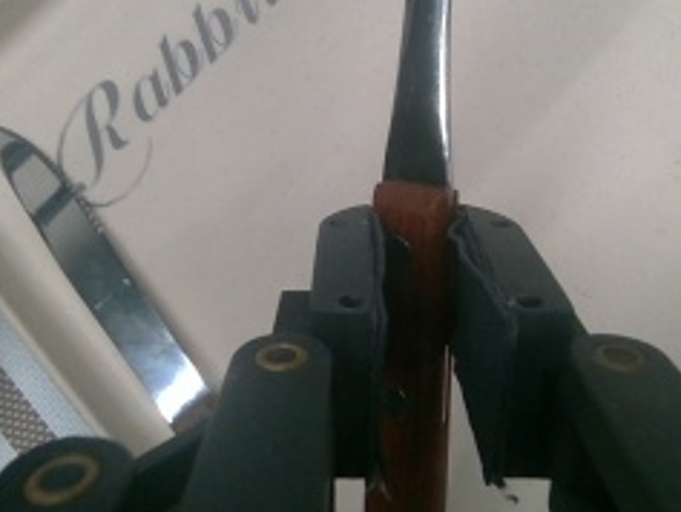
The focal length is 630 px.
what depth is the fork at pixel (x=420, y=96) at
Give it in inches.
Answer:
4 in from the camera.
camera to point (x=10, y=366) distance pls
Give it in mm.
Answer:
179 mm, roughly.
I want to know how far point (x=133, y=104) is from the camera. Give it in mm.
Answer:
179 mm from the camera.
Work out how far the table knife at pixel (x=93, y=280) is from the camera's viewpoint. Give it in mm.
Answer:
174 mm from the camera.
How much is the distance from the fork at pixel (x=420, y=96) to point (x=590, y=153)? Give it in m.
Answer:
My estimate is 0.08 m.
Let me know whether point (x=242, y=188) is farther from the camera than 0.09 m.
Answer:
Yes.
